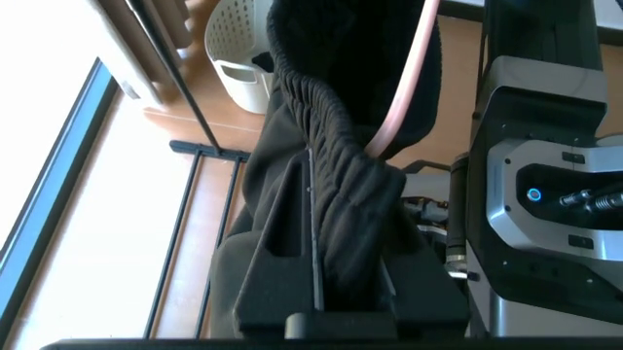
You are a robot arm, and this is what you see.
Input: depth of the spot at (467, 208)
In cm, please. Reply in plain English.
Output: Maybe 42.0 cm.
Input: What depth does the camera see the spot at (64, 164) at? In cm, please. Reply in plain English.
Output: The depth is 121.9 cm.
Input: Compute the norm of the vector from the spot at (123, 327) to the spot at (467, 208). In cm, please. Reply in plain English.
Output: Roughly 120.9 cm.
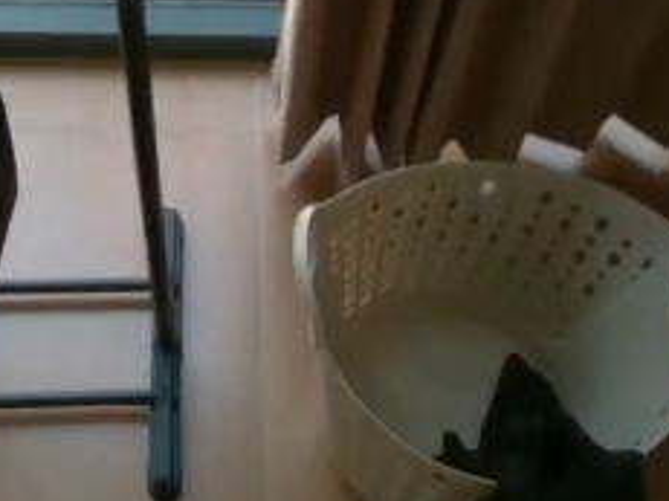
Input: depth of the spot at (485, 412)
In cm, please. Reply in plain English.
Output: Maybe 121.1 cm.
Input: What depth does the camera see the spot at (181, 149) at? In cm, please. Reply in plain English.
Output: The depth is 142.1 cm.
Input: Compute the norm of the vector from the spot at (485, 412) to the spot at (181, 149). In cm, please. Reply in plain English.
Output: Roughly 59.4 cm.
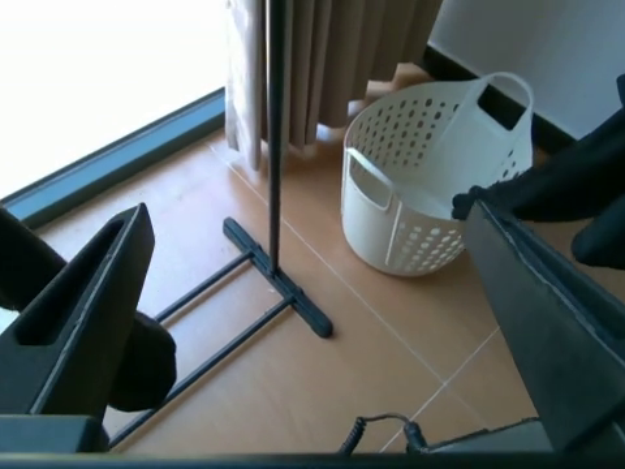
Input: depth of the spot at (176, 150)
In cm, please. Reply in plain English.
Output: Maybe 132.7 cm.
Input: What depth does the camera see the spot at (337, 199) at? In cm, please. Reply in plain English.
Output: The depth is 127.7 cm.
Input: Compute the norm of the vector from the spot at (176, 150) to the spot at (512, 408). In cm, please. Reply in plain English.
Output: Roughly 115.6 cm.
